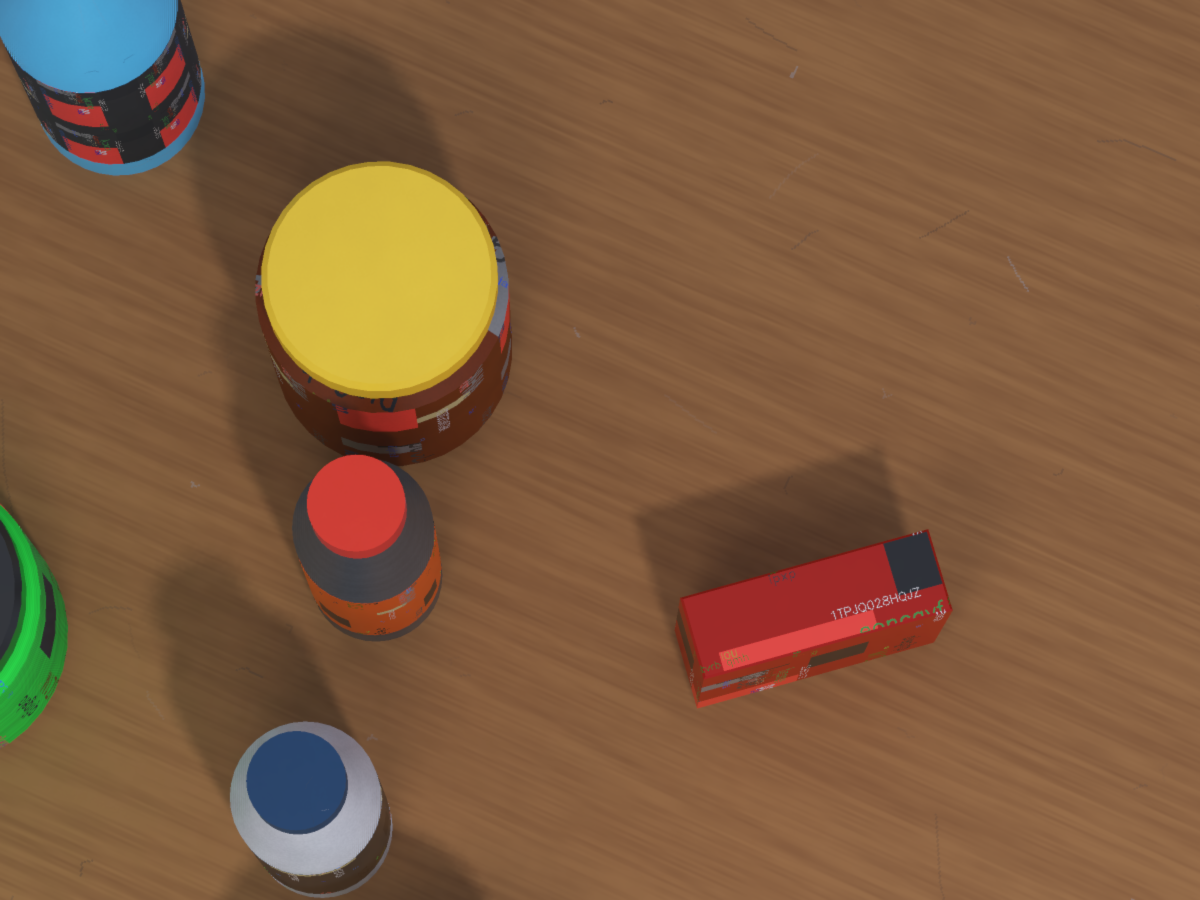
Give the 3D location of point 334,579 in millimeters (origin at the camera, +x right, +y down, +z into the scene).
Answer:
(-83, 40, 1299)

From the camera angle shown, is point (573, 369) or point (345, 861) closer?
point (345, 861)

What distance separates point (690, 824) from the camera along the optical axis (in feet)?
4.553

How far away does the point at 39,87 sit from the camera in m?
1.339

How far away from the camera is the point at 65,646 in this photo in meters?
1.387

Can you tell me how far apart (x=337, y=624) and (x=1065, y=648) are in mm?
245

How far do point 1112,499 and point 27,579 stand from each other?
1.206ft

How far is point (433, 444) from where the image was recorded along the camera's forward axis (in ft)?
4.534

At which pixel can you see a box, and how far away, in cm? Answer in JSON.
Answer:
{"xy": [812, 618], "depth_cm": 132.9}

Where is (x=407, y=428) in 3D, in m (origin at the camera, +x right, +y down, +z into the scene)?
(-0.062, -0.007, 1.345)

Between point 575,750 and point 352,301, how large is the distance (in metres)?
0.185

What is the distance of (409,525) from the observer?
1.290 metres

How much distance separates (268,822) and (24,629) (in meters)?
0.118

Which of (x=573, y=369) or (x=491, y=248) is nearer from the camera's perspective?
(x=491, y=248)

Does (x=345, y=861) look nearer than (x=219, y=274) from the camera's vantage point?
Yes

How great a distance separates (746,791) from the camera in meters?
1.390

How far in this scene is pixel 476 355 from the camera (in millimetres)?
1318

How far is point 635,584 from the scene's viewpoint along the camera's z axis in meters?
1.403
